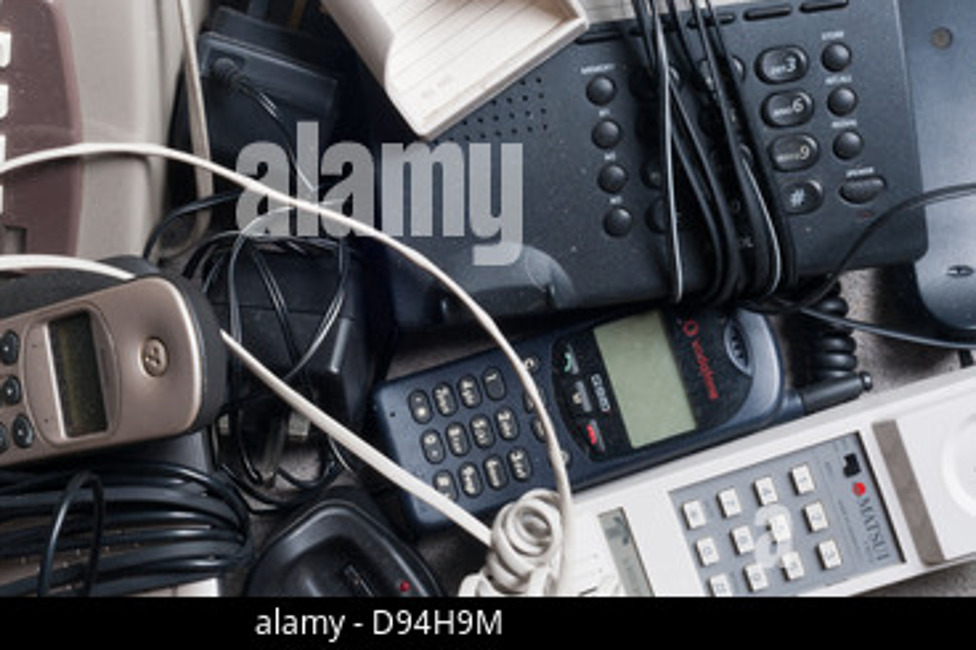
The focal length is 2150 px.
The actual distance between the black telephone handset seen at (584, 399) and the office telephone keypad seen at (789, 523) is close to 8 centimetres.
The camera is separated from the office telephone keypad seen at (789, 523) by 69 centimetres.
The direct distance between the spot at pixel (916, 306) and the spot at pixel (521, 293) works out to 14 centimetres.
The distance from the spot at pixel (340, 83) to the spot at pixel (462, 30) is 5 centimetres.
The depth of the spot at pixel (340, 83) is 71 centimetres.
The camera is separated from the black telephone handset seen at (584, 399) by 72 centimetres.
